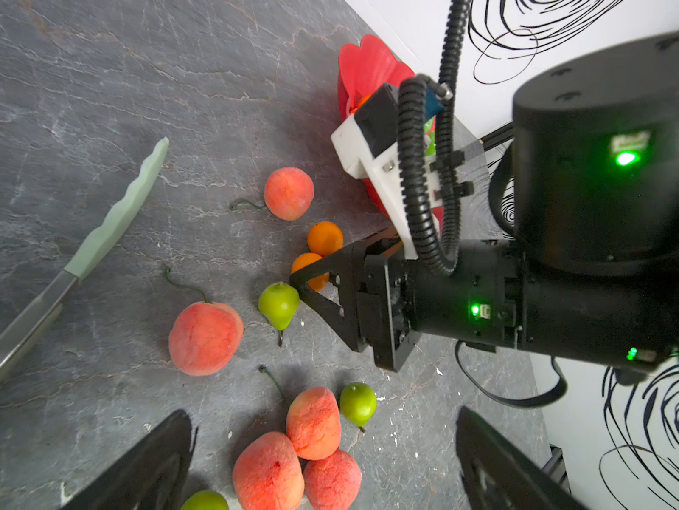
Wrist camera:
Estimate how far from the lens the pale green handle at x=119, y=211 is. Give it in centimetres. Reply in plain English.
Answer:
Looking through the camera, the pale green handle at x=119, y=211 is about 14 cm away.
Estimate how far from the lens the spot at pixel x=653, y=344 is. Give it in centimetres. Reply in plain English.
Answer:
Looking through the camera, the spot at pixel x=653, y=344 is about 12 cm away.
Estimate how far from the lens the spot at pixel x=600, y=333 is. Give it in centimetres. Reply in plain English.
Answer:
Looking through the camera, the spot at pixel x=600, y=333 is about 13 cm away.
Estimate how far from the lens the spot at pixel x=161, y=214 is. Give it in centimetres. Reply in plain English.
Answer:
Looking through the camera, the spot at pixel x=161, y=214 is about 19 cm away.
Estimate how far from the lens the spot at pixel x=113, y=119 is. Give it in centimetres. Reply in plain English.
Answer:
Looking through the camera, the spot at pixel x=113, y=119 is about 18 cm away.
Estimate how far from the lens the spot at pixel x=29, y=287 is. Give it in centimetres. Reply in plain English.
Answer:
Looking through the camera, the spot at pixel x=29, y=287 is about 13 cm away.
